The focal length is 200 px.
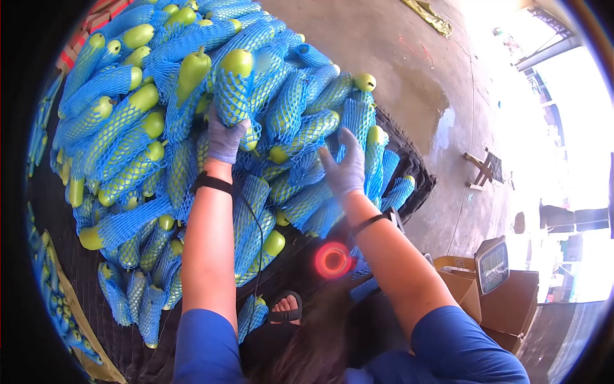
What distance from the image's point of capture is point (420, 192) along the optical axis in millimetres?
800

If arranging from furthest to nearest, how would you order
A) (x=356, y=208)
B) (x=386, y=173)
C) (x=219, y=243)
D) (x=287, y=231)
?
(x=386, y=173), (x=287, y=231), (x=356, y=208), (x=219, y=243)

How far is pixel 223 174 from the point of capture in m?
0.341

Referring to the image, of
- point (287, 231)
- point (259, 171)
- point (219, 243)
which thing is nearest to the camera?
point (219, 243)

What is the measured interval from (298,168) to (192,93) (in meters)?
0.286

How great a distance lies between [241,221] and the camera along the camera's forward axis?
436 millimetres

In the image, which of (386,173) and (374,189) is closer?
(374,189)

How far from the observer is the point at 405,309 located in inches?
10.41

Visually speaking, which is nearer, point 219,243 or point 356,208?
point 219,243

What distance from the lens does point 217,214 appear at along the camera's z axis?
316mm

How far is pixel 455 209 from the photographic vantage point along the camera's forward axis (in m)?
0.911

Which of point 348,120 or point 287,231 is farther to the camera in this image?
point 287,231

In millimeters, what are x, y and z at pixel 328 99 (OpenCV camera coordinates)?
(13, -298, 558)

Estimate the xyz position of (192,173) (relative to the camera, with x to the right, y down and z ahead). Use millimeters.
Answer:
(-313, -53, 389)

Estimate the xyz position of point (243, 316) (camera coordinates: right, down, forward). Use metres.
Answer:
(-0.252, 0.375, 0.487)

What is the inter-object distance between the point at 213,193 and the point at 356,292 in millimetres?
557

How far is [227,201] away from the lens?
35.3 cm

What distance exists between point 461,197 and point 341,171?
37.26 inches

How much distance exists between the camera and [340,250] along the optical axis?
605 mm

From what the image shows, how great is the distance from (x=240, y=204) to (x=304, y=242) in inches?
10.43

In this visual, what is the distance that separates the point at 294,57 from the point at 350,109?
0.284m

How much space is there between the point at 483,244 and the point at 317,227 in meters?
0.622

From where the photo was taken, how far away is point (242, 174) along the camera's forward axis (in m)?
0.513
